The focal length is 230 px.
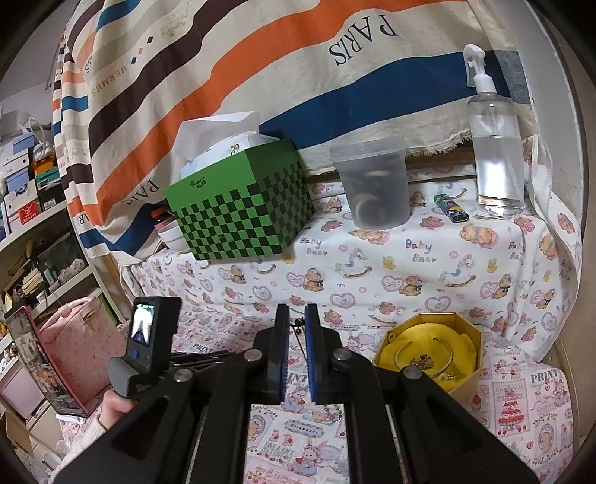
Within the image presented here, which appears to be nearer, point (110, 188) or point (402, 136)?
point (402, 136)

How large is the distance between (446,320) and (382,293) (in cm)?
9.2

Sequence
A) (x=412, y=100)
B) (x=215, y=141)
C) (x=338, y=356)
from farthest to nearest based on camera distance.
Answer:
1. (x=215, y=141)
2. (x=412, y=100)
3. (x=338, y=356)

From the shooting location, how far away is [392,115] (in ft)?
0.735

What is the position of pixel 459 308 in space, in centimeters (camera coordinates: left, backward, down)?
(-21.2, -23.3, 7.4)

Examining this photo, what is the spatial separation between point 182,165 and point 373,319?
439 millimetres

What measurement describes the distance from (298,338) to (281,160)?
0.834ft

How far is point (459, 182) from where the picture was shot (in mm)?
257

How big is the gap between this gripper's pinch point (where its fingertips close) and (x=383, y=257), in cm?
15.4

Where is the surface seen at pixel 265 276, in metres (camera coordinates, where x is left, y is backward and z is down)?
(0.046, -0.338, 0.038)

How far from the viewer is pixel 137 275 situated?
555 mm

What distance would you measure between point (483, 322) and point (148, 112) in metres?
0.657

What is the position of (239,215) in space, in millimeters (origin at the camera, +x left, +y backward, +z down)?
(69, -270, -44)

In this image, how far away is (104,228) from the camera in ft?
1.352

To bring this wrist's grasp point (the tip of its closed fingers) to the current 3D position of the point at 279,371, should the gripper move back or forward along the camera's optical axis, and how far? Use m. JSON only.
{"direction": "back", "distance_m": 0.056}

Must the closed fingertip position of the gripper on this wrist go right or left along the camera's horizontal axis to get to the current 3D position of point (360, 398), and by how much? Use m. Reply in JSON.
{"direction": "right", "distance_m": 0.018}

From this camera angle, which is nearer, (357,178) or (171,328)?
(171,328)

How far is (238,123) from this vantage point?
10.29 inches

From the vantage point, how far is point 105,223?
406 mm

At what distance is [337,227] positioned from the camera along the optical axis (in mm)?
284

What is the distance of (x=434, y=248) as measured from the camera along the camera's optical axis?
21.3cm

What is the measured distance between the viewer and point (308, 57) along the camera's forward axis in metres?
0.224

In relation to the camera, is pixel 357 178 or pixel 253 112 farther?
pixel 253 112

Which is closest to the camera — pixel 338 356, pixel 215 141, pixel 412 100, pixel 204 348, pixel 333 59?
pixel 338 356

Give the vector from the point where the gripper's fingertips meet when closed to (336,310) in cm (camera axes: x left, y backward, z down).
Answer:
(-5.7, -18.9, 4.9)

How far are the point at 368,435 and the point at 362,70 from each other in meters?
0.323

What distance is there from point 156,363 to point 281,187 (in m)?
0.246
